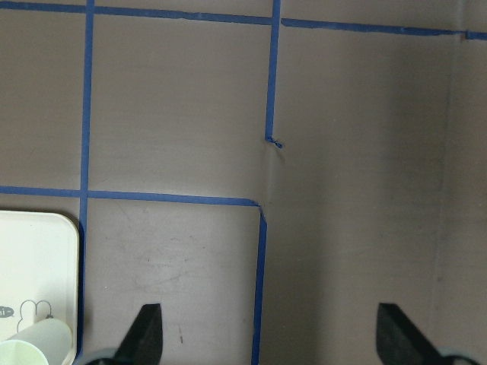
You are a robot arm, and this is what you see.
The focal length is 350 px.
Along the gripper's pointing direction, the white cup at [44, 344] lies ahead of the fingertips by 23 cm.
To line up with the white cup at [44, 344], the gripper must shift left.
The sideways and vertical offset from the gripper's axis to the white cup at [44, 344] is 25 cm left and 16 cm down.
